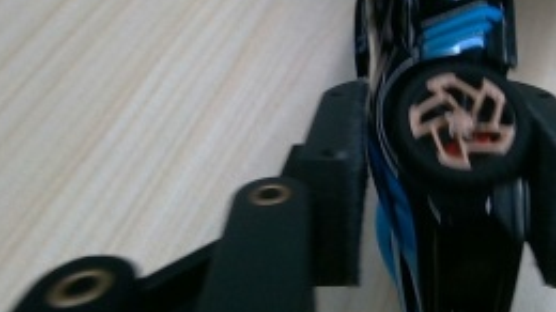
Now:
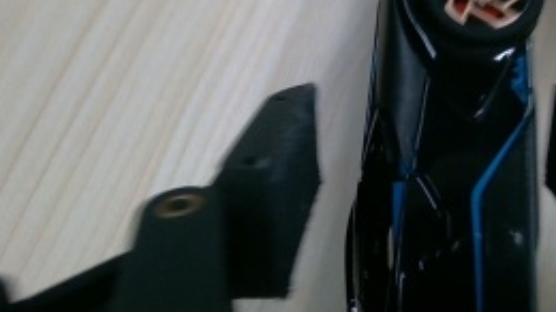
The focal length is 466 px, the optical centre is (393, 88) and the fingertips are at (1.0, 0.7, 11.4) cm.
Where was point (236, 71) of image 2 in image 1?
[215, 29]
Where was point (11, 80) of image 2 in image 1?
out of view
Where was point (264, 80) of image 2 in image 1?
[240, 38]
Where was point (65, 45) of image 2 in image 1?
[50, 1]
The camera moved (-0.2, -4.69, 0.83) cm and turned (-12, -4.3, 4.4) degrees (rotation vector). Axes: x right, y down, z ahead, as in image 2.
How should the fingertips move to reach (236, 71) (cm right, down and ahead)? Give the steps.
In image 1: (215, 29)
Lens distortion: small
With the camera's turn undone = (215, 29) rotated by (12, 4.3, -4.4) degrees = (239, -58)
Shift in y = -58 - 71 = -129 px
Pixels from centre = -58 - 88 = -146 px
Depth = (focal length × move down - pixels from centre × move ahead) / shift = (466 × (-4.69) - (-146) × 0.83) / (-129) = (-2185.54 - (-121.18)) / (-129) = -2064.36 / (-129) = 16.0 cm
Right of the camera = (x - centre x) × depth / focal length = (236 - 393) × 16.0 / 466 = -5.4 cm
Down from the camera = (y - centre y) × depth / focal length = (71 - 88) × 16.0 / 466 = -0.6 cm
From the fingertips = (right, down, depth) - fingertips = (-5.4, -0.6, 16.0) - (1.0, 0.7, 11.4) = (-6.4, -1.3, 4.6) cm
If I closed now, would that point be between the fingertips? no
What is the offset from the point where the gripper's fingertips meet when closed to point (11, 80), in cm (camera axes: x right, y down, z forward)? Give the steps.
In image 1: out of view, so can't triangulate
Estimated depth ≈ 17.4 cm
Right of the camera = (x - centre x) × depth / focal length = (11 - 393) × 17.4 / 466 = -14.3 cm
Down from the camera = (y - centre y) × depth / focal length = (80 - 88) × 17.4 / 466 = -0.3 cm
From the fingertips = (right, down, depth) - fingertips = (-14.3, -0.3, 17.4) - (1.0, 0.7, 11.4) = (-15.3, -1.0, 6.0) cm
If I closed now, would that point be between the fingertips? no
